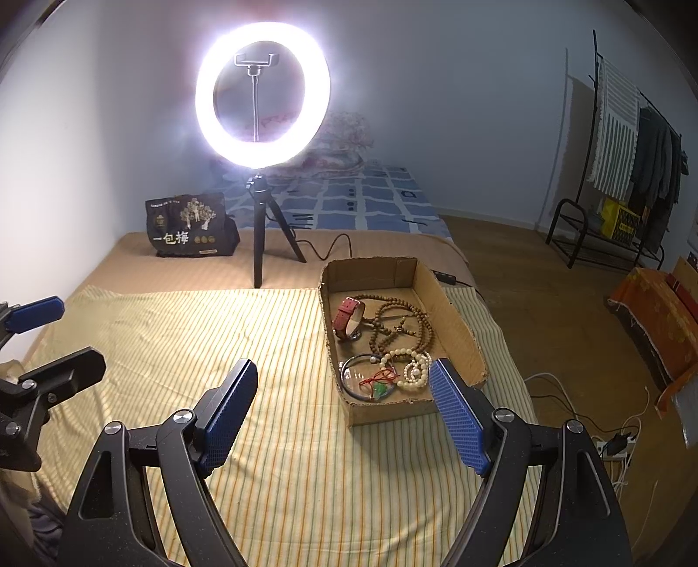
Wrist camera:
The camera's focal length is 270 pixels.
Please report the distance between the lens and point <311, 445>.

25.8 centimeters.

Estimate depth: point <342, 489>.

21.8 centimeters.

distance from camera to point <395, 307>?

43.0 centimeters.

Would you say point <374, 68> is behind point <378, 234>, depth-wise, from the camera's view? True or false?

True.

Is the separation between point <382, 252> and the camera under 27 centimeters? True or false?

False.

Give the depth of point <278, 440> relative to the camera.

26.1 centimeters.

